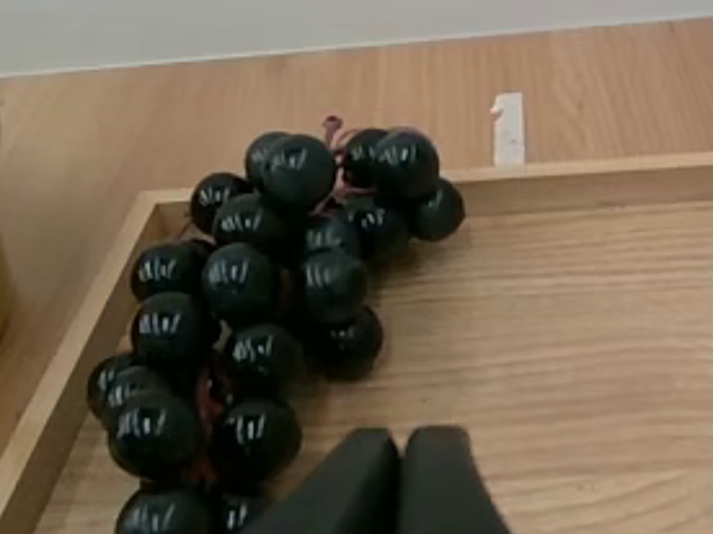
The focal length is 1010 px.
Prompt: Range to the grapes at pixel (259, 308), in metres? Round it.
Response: 0.27

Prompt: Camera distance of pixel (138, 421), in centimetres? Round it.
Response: 24

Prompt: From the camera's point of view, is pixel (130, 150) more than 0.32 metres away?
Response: Yes

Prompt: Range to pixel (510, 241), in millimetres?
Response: 335

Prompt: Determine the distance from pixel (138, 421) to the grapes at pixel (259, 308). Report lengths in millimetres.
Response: 45

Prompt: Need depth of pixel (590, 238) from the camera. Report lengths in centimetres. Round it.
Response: 33

